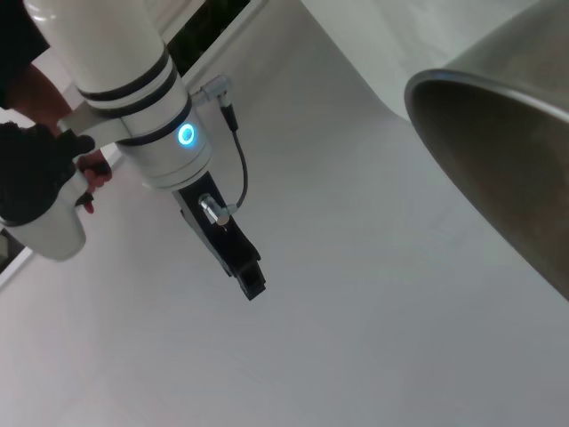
Operator: The spot at pixel (30, 148) vs the spot at pixel (123, 306), which is nearer the lens?
Robot: The spot at pixel (30, 148)
Operator: depth of the spot at pixel (469, 247)
Use inches. Roughly is fine.
Robot: 23 inches
Operator: distance camera the spot at pixel (239, 12)
Use inches. Roughly is fine.
Robot: 34 inches
Operator: Compute the depth of the spot at pixel (465, 210) in camera coordinates. Use inches. Roughly is fine.
Robot: 24 inches
